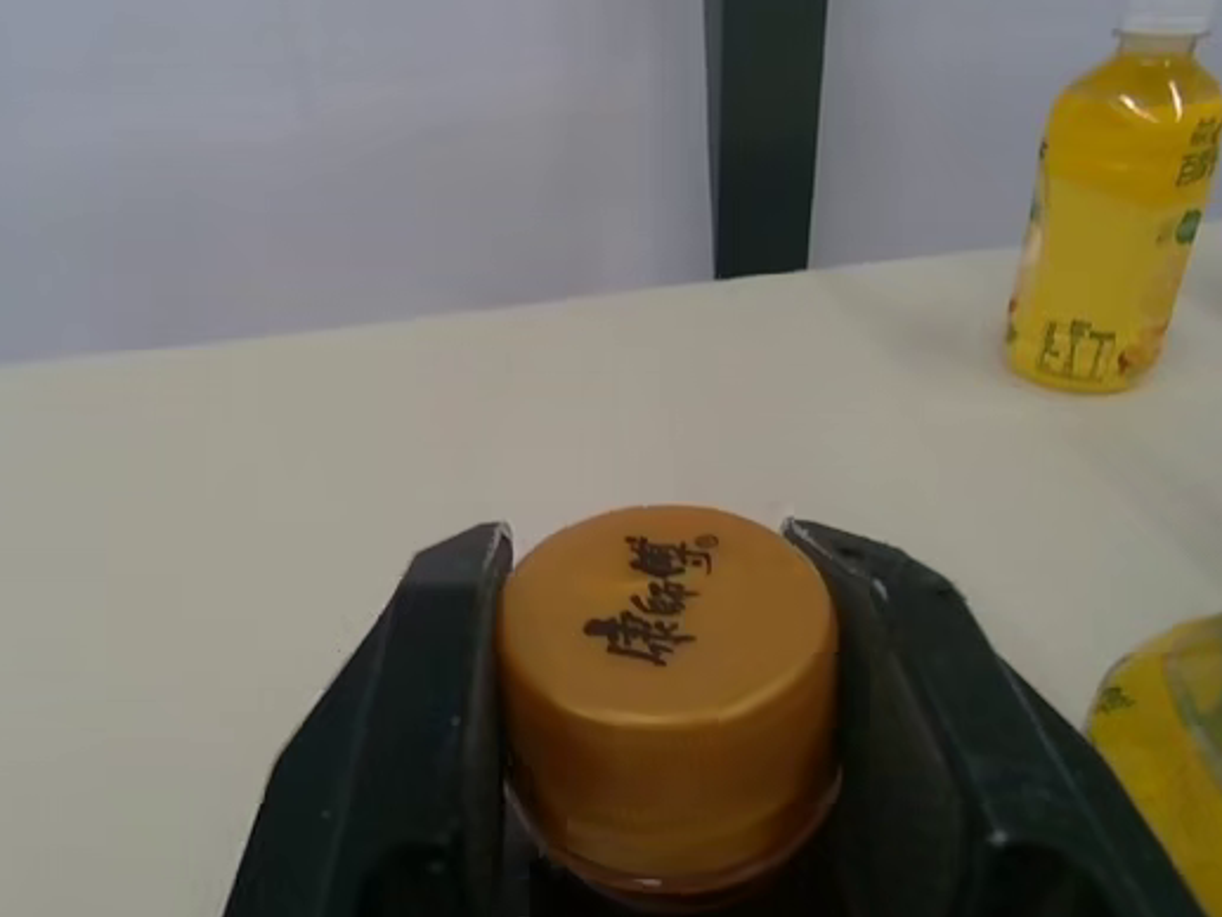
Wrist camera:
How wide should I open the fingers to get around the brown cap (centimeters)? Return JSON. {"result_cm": 2.7}
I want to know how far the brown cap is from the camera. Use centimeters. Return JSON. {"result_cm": 7.3}
